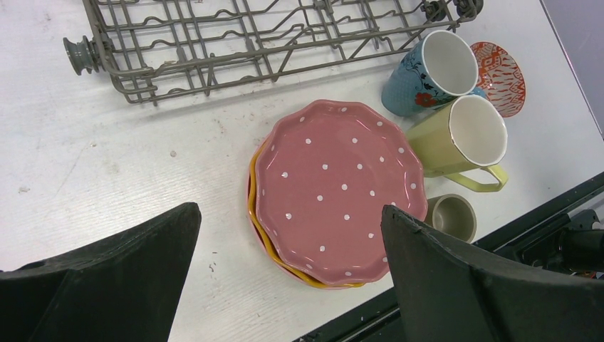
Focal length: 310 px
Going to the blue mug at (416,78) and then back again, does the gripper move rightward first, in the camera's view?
Yes
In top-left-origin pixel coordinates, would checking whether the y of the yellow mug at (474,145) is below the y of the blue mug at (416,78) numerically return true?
No
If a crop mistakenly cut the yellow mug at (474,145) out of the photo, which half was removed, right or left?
Right
